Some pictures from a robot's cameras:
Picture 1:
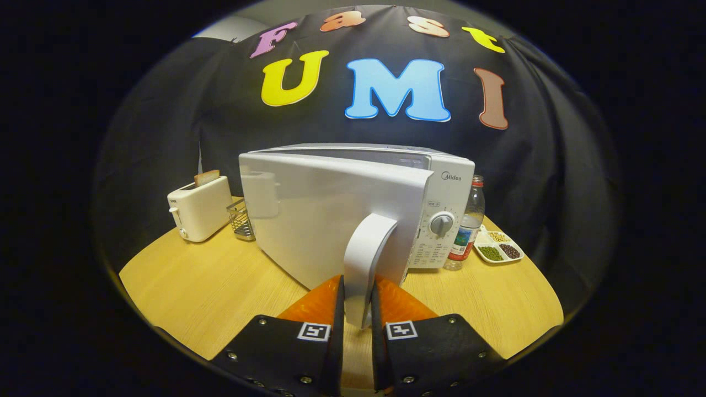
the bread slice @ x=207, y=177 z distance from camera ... 379 mm
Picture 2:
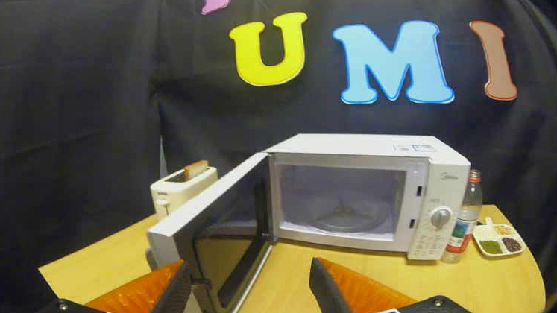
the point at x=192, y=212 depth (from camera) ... 213 mm
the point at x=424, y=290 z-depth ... 307 mm
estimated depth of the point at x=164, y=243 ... 172 mm
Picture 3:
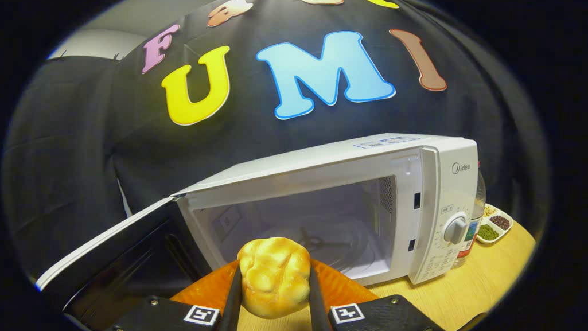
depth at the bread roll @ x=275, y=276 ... 99 mm
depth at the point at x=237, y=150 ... 540 mm
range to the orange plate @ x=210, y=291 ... 75 mm
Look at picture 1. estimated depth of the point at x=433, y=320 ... 64 mm
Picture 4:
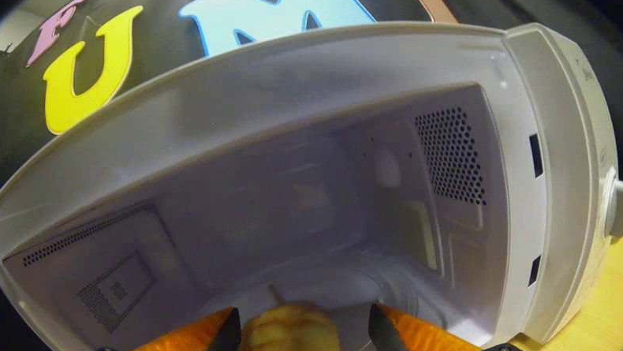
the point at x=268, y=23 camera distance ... 372 mm
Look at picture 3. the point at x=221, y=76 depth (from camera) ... 519 mm
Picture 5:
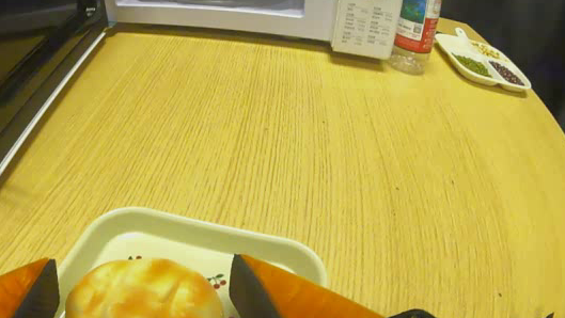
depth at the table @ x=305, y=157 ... 289 mm
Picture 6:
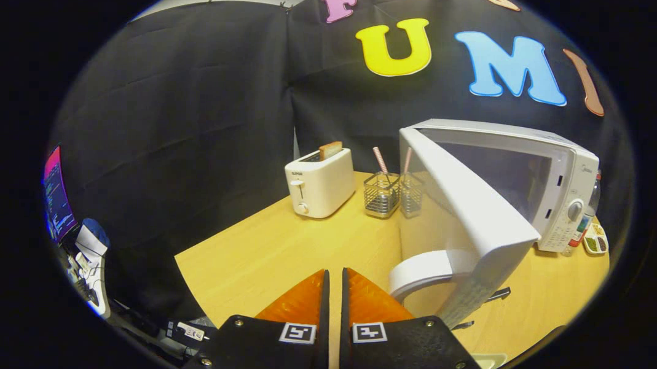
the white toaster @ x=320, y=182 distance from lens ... 479 mm
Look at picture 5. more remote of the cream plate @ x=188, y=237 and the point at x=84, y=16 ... the point at x=84, y=16
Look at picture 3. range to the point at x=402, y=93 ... 436 mm
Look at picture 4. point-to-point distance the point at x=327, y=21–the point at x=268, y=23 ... 100 mm
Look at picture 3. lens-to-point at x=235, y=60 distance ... 507 mm
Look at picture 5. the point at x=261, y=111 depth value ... 329 mm
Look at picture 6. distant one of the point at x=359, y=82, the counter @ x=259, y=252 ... the point at x=359, y=82
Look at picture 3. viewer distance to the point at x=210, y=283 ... 84 mm
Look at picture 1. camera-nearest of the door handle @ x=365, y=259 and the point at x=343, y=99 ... the door handle @ x=365, y=259
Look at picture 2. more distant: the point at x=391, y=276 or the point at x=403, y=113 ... the point at x=403, y=113
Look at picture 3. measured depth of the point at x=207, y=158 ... 555 mm
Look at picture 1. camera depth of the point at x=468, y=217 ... 269 mm
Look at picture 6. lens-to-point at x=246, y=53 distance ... 694 mm
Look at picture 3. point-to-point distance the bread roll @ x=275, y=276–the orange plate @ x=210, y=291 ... 42 mm
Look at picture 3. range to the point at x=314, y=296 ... 79 mm
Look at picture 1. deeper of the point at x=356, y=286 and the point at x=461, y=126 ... the point at x=461, y=126
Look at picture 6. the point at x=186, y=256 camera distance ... 424 mm
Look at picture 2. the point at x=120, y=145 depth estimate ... 852 mm
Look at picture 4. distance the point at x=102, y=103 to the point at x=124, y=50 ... 137 mm
